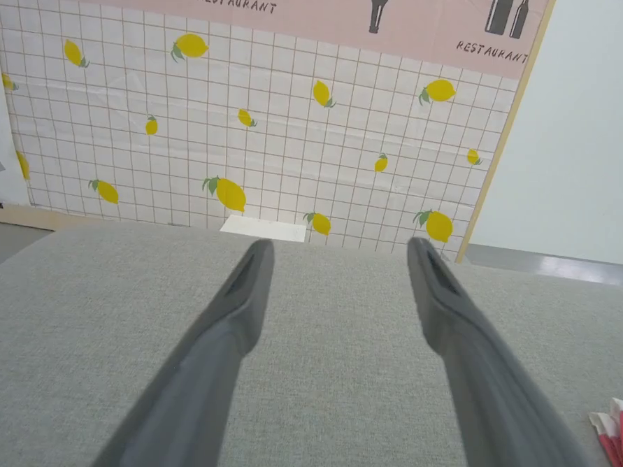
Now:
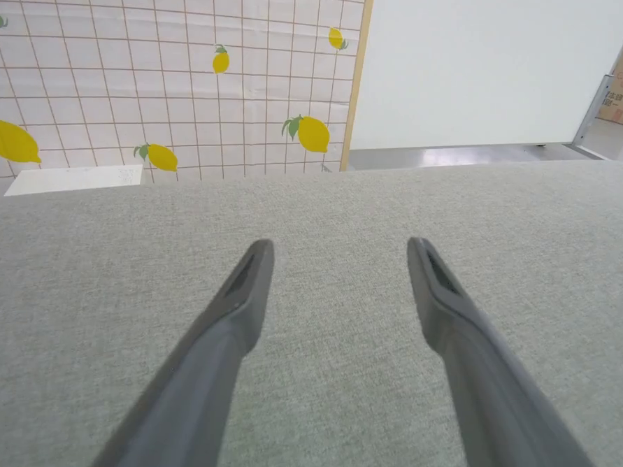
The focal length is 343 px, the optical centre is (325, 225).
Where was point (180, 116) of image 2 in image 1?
[342, 197]
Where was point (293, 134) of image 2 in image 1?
[422, 223]
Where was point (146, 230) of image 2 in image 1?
[354, 271]
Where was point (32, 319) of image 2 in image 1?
[313, 299]
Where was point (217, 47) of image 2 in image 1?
[381, 154]
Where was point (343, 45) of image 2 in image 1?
[478, 162]
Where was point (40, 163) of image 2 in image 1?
[243, 212]
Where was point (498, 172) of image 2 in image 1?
[592, 286]
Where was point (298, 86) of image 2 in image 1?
[435, 188]
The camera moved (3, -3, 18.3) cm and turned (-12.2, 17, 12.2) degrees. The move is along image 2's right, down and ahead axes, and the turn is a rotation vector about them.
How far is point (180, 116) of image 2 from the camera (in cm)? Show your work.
Match in image 1: (342, 197)
Lens distortion: small
Without the rotation = (342, 197) rotated by (12.2, -17, -12.2) degrees = (222, 127)
Shift in x = 222 - 180 = 42 px
Pixels from centre = 222 - 325 = -103 px
Depth = (focal length × move right - pixels from centre × move ahead) / shift = (343 × 3 - (-103) × 18.3) / 42 = (1029 - (-1884.9)) / 42 = 2913.9 / 42 = 69.4 cm
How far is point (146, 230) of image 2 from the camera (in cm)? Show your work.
Match in image 1: (354, 271)
Lens distortion: small
Without the rotation = (354, 271) rotated by (12.2, -17, -12.2) degrees = (253, 202)
Shift in x = 253 - 146 = 107 px
Pixels from centre = 253 - 325 = -72 px
Depth = (focal length × move right - pixels from centre × move ahead) / shift = (343 × 3 - (-72) × 18.3) / 107 = (1029 - (-1317.6)) / 107 = 2346.6 / 107 = 21.9 cm
